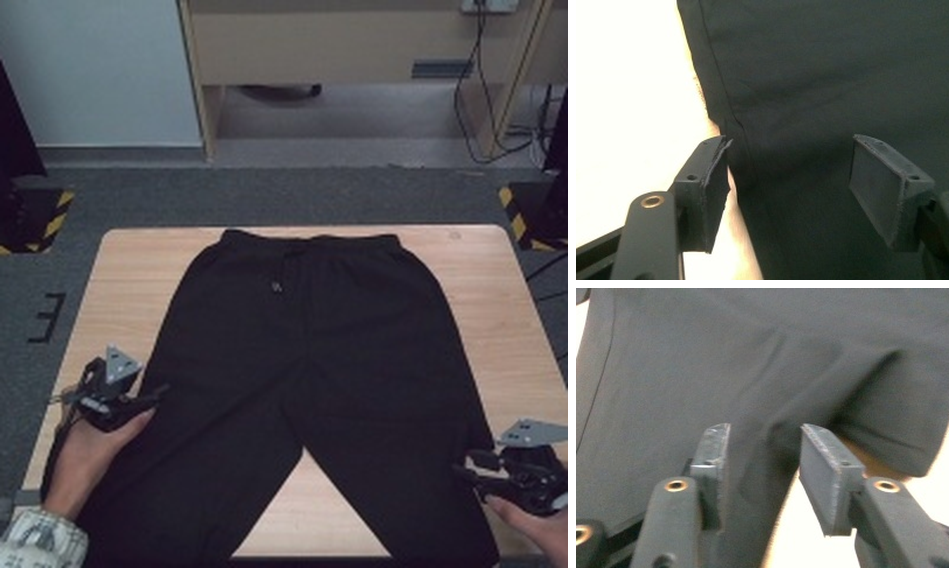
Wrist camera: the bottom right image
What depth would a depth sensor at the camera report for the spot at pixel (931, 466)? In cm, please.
Roughly 13.9 centimetres.
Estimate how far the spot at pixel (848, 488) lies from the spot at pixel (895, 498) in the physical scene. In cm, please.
Roughly 1.2 centimetres.
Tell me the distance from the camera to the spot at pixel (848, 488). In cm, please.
Roughly 7.3 centimetres.
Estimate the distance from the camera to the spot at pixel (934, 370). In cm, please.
Roughly 15.4 centimetres.
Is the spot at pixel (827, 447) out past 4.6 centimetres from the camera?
Yes.
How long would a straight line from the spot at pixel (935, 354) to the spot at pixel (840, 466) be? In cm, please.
Roughly 13.0 centimetres.
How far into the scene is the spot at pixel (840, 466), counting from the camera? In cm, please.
Roughly 7.3 centimetres.
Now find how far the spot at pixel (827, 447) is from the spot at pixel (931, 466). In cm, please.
Roughly 8.7 centimetres.
